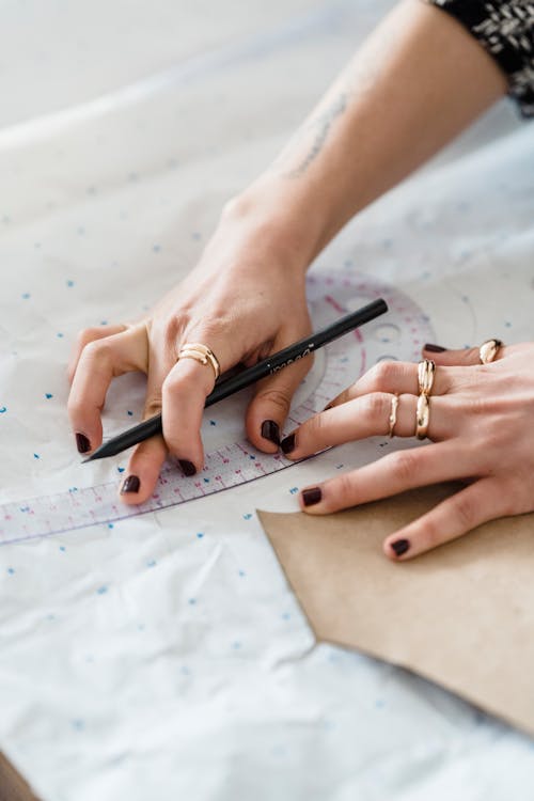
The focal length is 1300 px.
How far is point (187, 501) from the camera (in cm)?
56.2
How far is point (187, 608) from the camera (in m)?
0.521
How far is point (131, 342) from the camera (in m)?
0.613
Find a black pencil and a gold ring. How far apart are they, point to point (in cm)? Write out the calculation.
Black pencil: pixel (249, 375), depth ≈ 59.2 cm
Gold ring: pixel (422, 415), depth ≈ 56.8 cm
Gap across the image ≈ 7.8 cm
Depth gap = 59.2 − 56.8 = 2.4 cm
Straight-line distance = √(gap across the image² + depth gap²) = √(7.8² + 2.4²) = 8.2 cm
